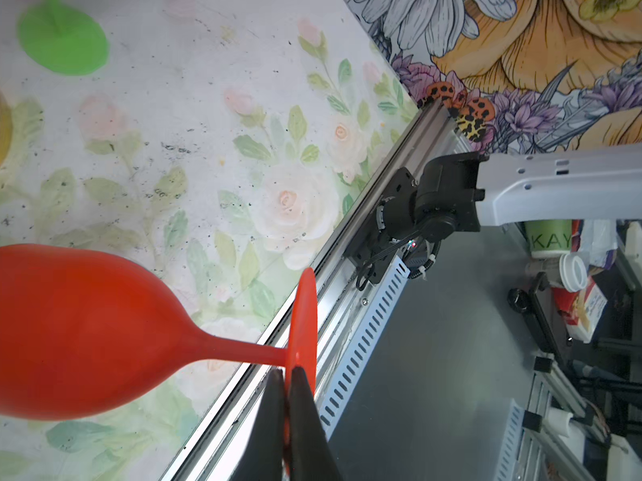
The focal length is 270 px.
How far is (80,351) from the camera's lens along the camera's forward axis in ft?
0.330

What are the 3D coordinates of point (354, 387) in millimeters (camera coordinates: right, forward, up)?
(42, 380, -184)

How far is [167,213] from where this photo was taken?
0.277 m

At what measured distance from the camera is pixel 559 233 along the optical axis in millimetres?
640

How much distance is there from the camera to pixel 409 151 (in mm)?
507

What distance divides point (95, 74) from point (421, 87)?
58.5 centimetres

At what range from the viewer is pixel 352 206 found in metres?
0.423

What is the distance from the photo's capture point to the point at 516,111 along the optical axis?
0.553 meters

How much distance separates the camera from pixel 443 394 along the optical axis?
46.8 centimetres

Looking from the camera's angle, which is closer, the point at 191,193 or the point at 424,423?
the point at 191,193

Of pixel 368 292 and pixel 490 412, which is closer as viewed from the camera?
pixel 368 292

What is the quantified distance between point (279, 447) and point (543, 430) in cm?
71.7

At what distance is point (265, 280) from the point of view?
330 millimetres

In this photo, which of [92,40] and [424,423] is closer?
[92,40]

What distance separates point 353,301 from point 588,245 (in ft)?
2.016

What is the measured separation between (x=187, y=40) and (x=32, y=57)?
0.521ft

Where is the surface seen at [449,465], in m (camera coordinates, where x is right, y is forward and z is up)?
(0.191, 0.452, -0.321)
